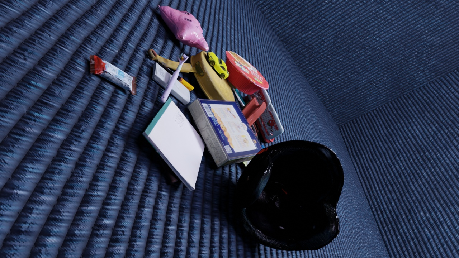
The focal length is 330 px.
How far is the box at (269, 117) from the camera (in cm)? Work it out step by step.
Opposite edges: (254, 92), (275, 138)
Real size across the line of sight ≈ 18.6 cm
Size in the image = √((275 − 254)² + (138 − 92)²) = 51 px
Distance from the camera = focal length × real size ÷ size in the image = 330 × 18.6 ÷ 51 = 120.4 cm
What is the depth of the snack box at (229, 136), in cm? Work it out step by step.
Opposite edges: (206, 99), (239, 162)
Real size across the line of sight ≈ 19.1 cm
Size in the image = √((239 − 206)² + (162 − 99)²) = 71 px
Distance from the camera = focal length × real size ÷ size in the image = 330 × 19.1 ÷ 71 = 88.8 cm
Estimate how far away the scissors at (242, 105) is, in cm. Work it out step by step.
Opposite edges: (233, 87), (257, 137)
Real size across the line of sight ≈ 19.1 cm
Size in the image = √((257 − 233)² + (137 − 87)²) = 55 px
Distance from the camera = focal length × real size ÷ size in the image = 330 × 19.1 ÷ 55 = 114.6 cm
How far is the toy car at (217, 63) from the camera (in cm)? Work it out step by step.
Opposite edges: (207, 52), (228, 77)
Real size across the line of sight ≈ 9.9 cm
Size in the image = √((228 − 207)² + (77 − 52)²) = 33 px
Distance from the camera = focal length × real size ÷ size in the image = 330 × 9.9 ÷ 33 = 99.0 cm
